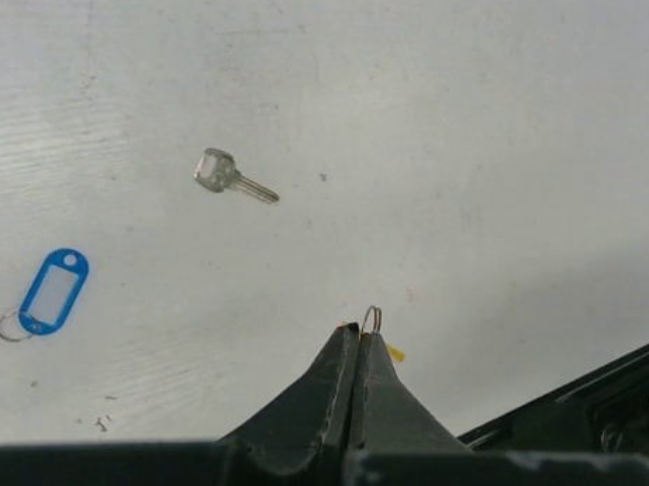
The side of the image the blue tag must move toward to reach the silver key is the right.
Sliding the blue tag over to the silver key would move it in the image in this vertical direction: up.
